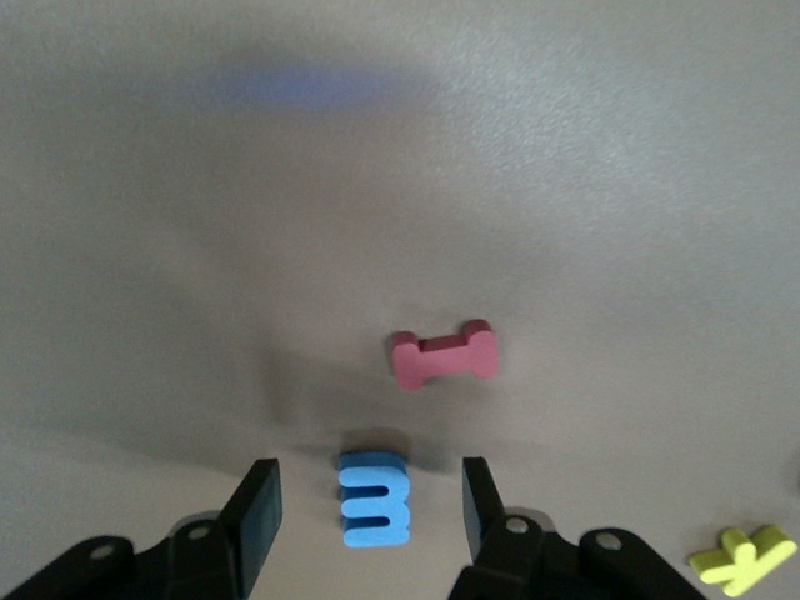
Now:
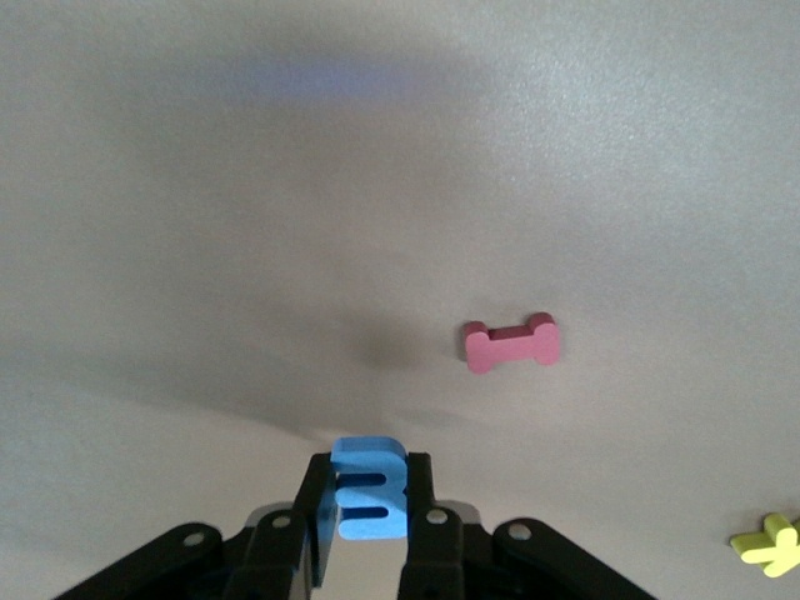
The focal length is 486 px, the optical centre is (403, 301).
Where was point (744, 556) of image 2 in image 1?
[703, 576]
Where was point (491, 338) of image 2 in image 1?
[422, 349]
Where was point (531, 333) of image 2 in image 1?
[467, 342]
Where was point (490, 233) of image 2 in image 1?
[416, 231]
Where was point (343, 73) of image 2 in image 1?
[237, 46]
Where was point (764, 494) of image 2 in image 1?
[720, 508]
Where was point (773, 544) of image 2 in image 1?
[732, 561]
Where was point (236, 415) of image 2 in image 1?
[135, 448]
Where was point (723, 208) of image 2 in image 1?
[665, 200]
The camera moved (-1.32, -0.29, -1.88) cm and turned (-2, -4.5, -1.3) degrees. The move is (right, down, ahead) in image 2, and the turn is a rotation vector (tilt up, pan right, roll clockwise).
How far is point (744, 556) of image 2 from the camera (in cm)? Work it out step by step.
Same point in image 1: (703, 576)
Lens distortion: small
With the camera's turn undone = (703, 576) rotated by (2, 4.5, 1.3) degrees = (745, 575)
Disparity in y = 575 - 556 = 19 px
Pixels from centre = 575 - 301 = 274 px
Depth = (focal length · move down - pixels from centre · move ahead) / disparity = (486 · (-0.29) - 274 · (-1.88)) / 19 = (-140.94 - (-515.12)) / 19 = 374.18 / 19 = 19.7 cm
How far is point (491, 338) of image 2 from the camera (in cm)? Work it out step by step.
Same point in image 1: (422, 349)
Lens distortion: small
With the camera's turn undone = (422, 349) rotated by (2, 4.5, 1.3) degrees = (459, 333)
Disparity in x = 459 - 491 = -32 px
Pixels from centre = 459 - 403 = 56 px
Depth = (focal length · move right - pixels from centre · move ahead) / disparity = (486 · (-1.32) - 56 · (-1.88)) / (-32) = (-641.52 - (-105.28)) / (-32) = -536.24 / (-32) = 16.8 cm
